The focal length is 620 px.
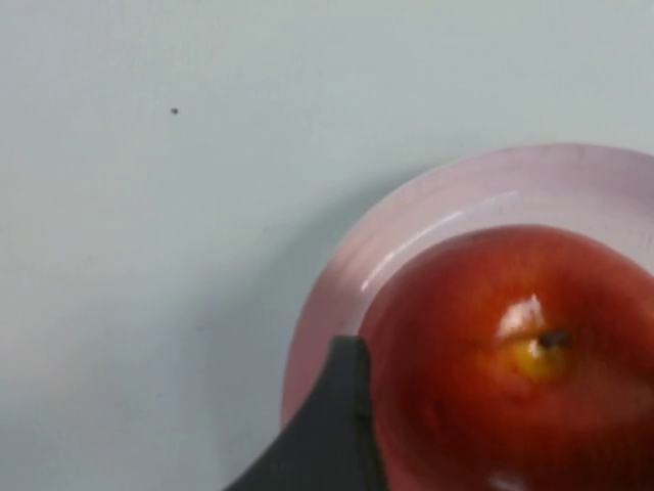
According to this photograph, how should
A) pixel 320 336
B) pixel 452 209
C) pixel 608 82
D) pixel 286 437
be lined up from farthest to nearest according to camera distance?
pixel 608 82 → pixel 452 209 → pixel 320 336 → pixel 286 437

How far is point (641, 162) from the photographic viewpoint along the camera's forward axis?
21.5cm

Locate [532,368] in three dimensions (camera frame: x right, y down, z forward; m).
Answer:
(0.043, 0.024, 0.127)

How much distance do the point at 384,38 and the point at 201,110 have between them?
8.6cm

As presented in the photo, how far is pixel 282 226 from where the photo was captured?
23.0cm

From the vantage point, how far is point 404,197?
0.714 ft

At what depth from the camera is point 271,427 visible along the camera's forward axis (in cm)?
19.6

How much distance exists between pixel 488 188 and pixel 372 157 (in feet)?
0.154

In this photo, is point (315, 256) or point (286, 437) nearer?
point (286, 437)

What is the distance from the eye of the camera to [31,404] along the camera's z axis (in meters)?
0.203

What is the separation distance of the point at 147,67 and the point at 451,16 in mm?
135

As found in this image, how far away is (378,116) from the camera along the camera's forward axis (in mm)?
252

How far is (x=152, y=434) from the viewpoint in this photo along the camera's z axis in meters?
0.197

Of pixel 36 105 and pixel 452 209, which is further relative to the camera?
pixel 36 105

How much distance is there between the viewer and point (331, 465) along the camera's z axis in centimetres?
7.5

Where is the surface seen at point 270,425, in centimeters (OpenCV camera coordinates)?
(-1.7, 5.4, 19.6)

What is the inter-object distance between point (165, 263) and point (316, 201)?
0.199 ft

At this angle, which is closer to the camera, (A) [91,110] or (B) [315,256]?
(B) [315,256]

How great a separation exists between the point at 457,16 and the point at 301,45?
70mm

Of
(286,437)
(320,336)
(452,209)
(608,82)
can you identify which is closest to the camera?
(286,437)

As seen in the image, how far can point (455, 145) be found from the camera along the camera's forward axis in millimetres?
243

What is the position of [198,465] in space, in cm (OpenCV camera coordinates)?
(-3.8, 6.6, 19.2)

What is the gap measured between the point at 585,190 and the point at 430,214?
0.055 m
